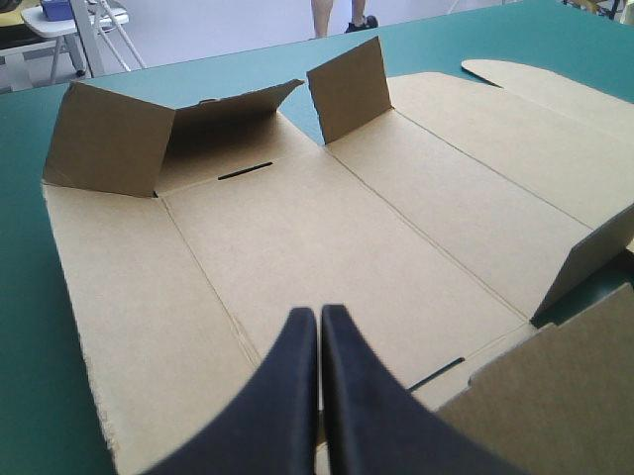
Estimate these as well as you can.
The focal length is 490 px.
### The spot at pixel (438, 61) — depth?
around 72 cm

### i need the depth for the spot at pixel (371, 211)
around 45 cm

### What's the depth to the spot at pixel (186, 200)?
around 47 cm

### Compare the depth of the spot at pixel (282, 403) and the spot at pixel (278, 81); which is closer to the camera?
the spot at pixel (282, 403)

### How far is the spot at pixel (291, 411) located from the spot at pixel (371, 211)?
around 38 cm

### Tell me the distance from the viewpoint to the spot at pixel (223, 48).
around 279 cm

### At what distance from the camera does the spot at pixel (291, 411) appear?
around 7 cm

